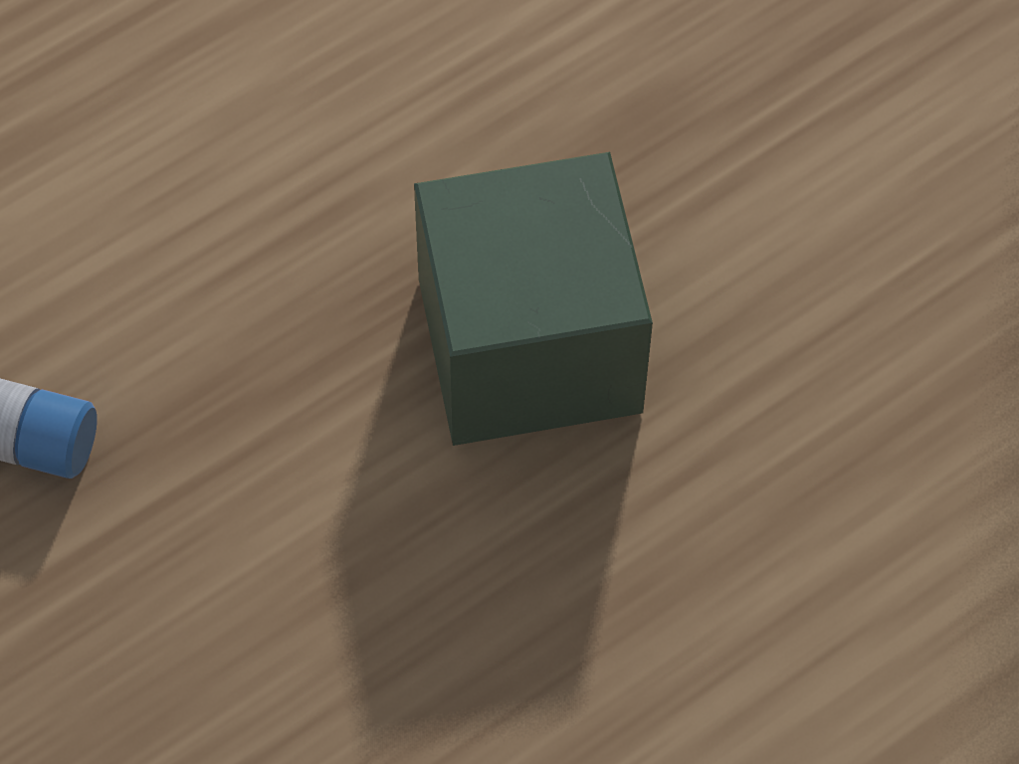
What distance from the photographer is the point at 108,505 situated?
567mm

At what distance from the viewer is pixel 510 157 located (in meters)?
0.607

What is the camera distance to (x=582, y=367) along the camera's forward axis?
553mm

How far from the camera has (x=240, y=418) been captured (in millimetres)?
576

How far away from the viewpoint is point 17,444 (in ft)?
1.834

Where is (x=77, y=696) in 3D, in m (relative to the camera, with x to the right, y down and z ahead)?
(-0.086, 0.063, 0.547)

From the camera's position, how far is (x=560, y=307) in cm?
54.3

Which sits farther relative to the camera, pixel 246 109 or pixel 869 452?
pixel 246 109

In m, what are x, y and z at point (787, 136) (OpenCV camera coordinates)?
(0.062, -0.054, 0.610)

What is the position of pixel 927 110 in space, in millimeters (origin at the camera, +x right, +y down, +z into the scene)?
(93, -60, 613)

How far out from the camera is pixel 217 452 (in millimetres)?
573

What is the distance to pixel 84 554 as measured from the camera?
56.2 cm

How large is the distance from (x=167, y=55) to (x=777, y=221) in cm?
14.2

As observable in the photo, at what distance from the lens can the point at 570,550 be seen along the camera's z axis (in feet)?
1.846

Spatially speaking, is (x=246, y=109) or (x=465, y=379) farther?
(x=246, y=109)

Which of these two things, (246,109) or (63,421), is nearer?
(63,421)

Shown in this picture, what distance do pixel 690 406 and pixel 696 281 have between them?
0.030 m

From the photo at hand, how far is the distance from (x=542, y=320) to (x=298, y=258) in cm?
7.6

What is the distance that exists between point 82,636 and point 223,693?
3.2 centimetres

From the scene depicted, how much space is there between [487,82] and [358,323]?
68 mm
